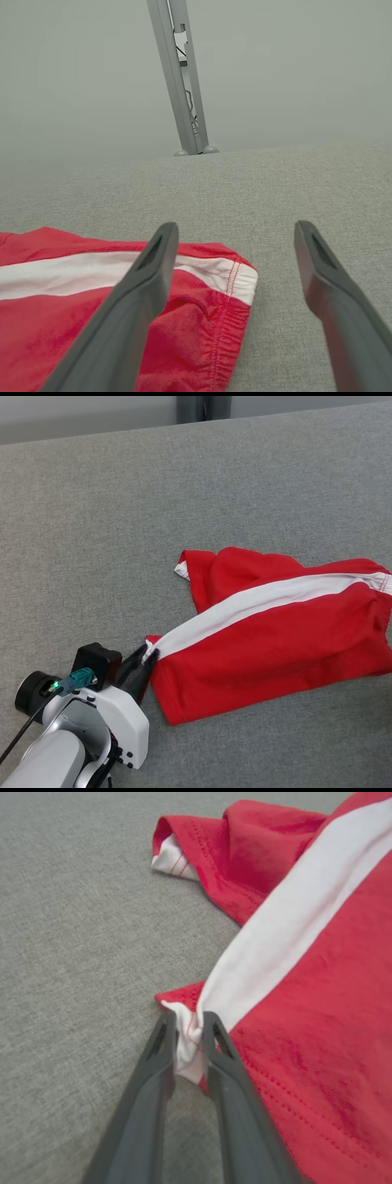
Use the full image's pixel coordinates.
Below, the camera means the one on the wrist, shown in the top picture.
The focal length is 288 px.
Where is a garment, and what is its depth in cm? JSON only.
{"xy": [34, 316], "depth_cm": 15.1}
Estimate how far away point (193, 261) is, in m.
0.179
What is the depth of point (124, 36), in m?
0.566
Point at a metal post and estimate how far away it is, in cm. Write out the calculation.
Pixel: (176, 65)
Opposite edges: (162, 65), (195, 58)
Apparent size = √((195 - 162)² + (65 - 58)²) = 34 px
Actual size ≈ 7.1 cm
Depth = focal length · actual size / apparent size = 288 · 7.1 / 34 = 60.1 cm
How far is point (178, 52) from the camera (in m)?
0.593
